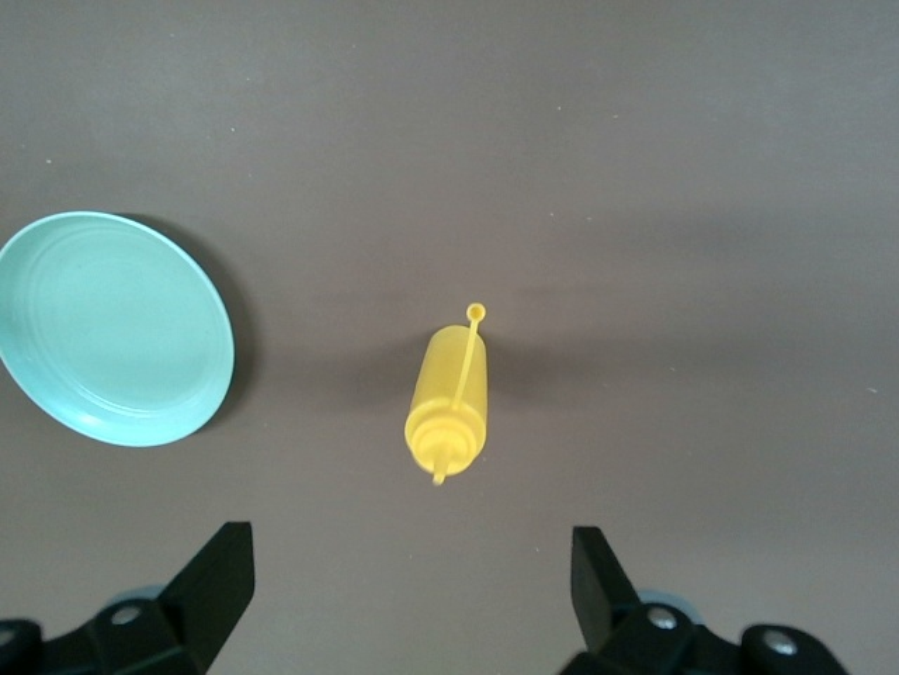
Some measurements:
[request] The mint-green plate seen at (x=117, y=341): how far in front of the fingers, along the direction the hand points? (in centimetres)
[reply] 29.9 centimetres
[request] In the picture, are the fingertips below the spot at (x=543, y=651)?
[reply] no
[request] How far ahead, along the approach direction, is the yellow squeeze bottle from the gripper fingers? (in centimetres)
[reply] 14.5 centimetres
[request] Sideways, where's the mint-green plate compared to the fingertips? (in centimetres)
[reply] left by 27.0 centimetres
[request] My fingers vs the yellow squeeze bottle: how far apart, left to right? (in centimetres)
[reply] right by 0.9 centimetres
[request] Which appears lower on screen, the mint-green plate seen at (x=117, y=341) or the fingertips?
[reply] the fingertips
